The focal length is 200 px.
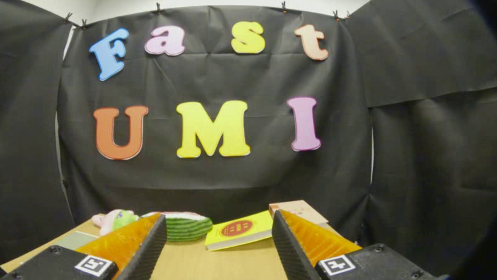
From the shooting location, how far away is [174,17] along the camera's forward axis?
2.953 ft

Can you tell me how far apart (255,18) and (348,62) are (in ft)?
2.014

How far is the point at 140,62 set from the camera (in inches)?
34.52

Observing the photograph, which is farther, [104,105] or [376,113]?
[376,113]

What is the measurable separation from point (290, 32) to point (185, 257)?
1324 millimetres

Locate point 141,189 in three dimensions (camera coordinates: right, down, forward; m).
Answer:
(-0.518, 0.293, 0.880)

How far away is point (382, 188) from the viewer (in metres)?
0.955

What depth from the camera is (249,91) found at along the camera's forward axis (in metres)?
0.967

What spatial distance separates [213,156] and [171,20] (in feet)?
2.983

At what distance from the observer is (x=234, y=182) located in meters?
0.953

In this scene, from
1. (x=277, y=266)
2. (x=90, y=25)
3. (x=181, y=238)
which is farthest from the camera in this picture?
(x=90, y=25)

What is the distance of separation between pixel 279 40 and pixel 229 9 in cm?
36.0

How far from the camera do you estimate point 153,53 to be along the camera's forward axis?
2.910 ft

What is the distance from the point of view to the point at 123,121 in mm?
871

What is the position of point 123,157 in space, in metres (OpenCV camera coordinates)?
(-0.617, 0.106, 0.868)

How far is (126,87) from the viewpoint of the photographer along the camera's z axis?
0.868 metres

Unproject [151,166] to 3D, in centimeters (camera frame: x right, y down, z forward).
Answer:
(-46.2, 14.9, 89.2)

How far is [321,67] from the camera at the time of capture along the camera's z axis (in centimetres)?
100.5

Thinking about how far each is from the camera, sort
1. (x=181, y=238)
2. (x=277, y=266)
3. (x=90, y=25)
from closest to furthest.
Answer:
(x=277, y=266) → (x=181, y=238) → (x=90, y=25)

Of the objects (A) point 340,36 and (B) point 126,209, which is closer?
(B) point 126,209

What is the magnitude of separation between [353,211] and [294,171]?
1.739 feet

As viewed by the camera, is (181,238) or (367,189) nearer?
(181,238)

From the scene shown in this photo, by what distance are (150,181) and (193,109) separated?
45.8 centimetres
